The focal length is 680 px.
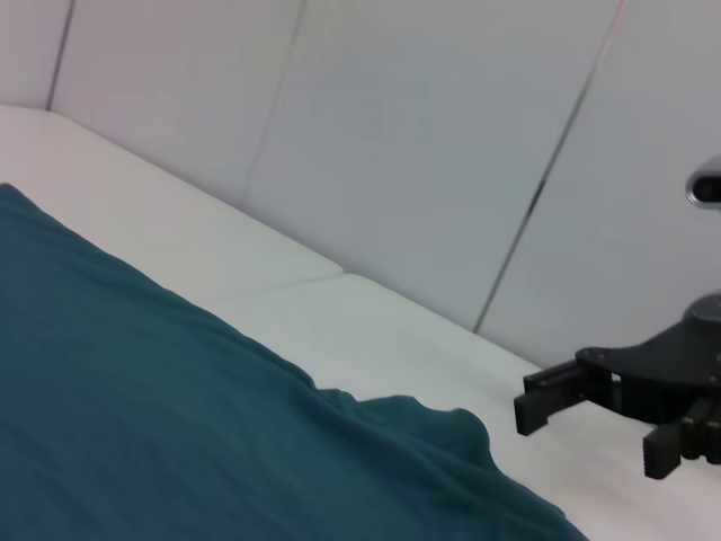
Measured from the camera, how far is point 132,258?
0.671 metres

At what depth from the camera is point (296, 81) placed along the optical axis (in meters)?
0.937

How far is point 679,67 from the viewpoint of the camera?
742mm

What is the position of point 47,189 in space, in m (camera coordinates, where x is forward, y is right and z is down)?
(0.769, -0.338, -0.095)

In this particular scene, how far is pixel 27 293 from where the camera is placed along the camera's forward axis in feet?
1.728

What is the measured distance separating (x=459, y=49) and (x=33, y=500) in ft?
2.271

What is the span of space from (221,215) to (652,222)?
53.5 centimetres

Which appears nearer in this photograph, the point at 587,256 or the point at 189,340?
the point at 189,340

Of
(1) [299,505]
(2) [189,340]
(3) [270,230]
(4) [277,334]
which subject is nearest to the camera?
(1) [299,505]

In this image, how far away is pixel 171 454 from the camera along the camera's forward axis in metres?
0.407

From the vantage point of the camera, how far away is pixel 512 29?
2.653ft

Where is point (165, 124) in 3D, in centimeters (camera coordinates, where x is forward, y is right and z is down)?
(103.7, -28.2, -22.7)

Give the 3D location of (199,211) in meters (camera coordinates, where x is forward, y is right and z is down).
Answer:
(0.913, -0.203, -0.085)

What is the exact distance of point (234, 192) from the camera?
1.001 metres

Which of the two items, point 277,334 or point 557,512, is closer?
point 557,512

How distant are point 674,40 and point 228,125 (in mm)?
581

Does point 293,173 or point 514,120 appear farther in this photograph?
point 293,173

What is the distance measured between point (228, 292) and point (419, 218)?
12.03 inches

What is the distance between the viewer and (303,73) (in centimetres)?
93.1

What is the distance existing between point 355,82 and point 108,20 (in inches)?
16.78

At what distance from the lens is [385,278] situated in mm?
912

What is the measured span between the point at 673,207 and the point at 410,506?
0.500m

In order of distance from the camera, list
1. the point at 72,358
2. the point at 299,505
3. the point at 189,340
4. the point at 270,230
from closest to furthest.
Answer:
1. the point at 299,505
2. the point at 72,358
3. the point at 189,340
4. the point at 270,230
